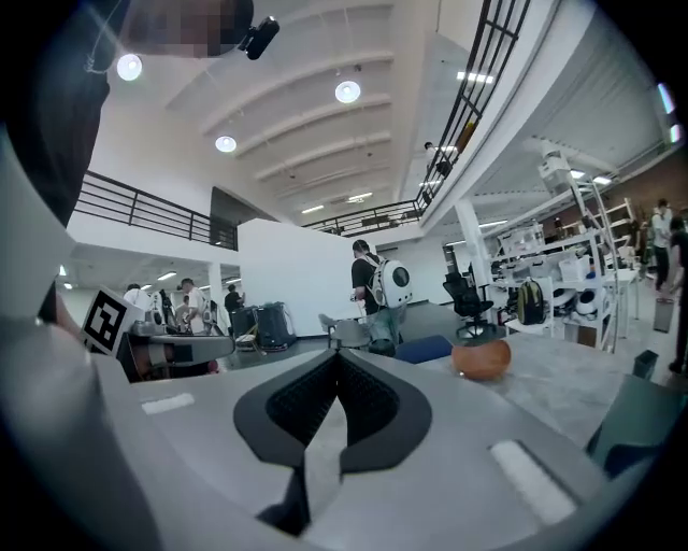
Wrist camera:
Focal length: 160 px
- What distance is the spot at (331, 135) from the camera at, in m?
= 4.22
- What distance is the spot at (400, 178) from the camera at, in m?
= 5.22
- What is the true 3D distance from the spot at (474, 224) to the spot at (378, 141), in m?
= 4.26
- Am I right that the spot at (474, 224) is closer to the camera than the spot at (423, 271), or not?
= yes
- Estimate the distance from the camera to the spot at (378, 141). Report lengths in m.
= 4.51
